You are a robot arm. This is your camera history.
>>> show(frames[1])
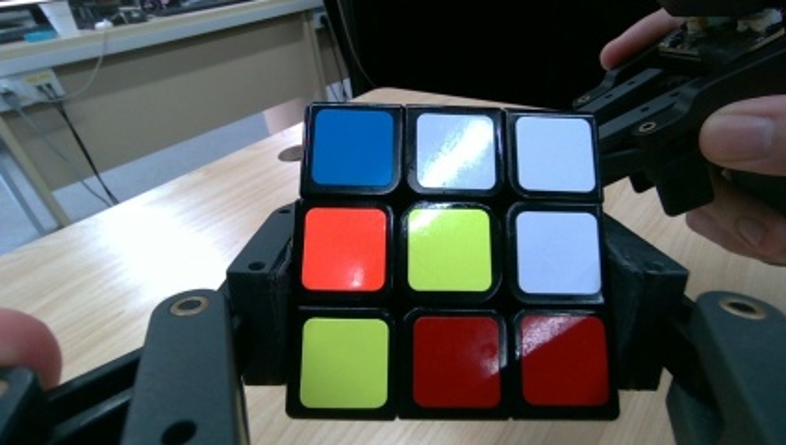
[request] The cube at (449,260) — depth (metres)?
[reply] approx. 0.075 meters
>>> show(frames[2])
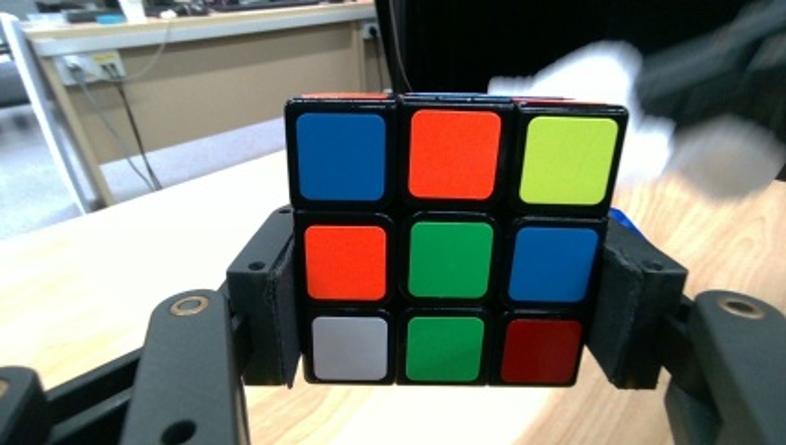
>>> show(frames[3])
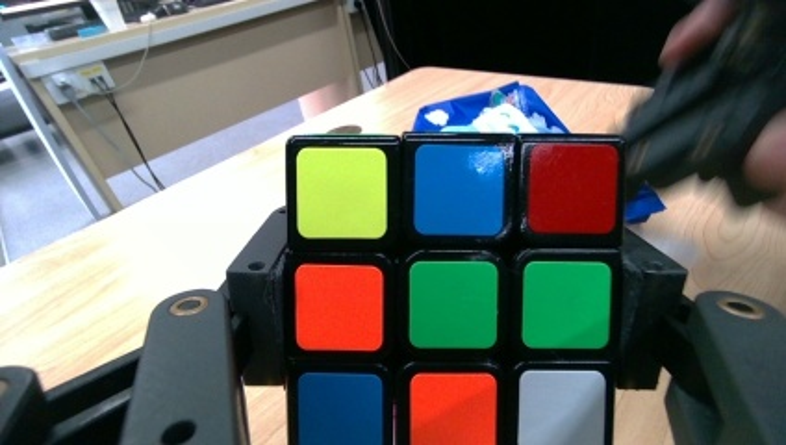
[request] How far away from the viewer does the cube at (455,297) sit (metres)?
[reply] approx. 0.072 meters
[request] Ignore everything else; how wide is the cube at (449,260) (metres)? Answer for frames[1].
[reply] approx. 0.059 meters
